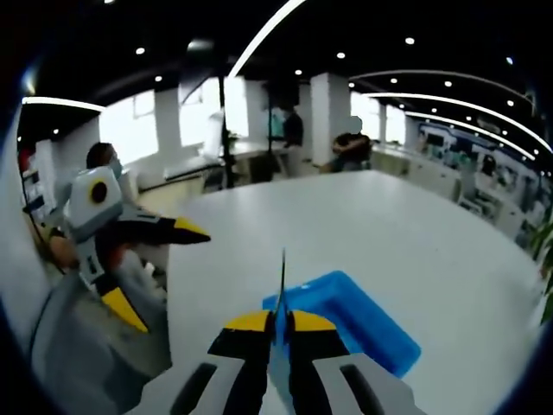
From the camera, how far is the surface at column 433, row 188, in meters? 1.701 m.
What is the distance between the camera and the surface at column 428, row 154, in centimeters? 322.1 cm.
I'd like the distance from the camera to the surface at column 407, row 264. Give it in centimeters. 31.0 cm.
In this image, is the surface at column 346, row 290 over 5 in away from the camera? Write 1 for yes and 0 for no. 1
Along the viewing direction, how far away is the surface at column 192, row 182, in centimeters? 350.1 cm.
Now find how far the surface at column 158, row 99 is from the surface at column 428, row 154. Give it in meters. 6.359 m.
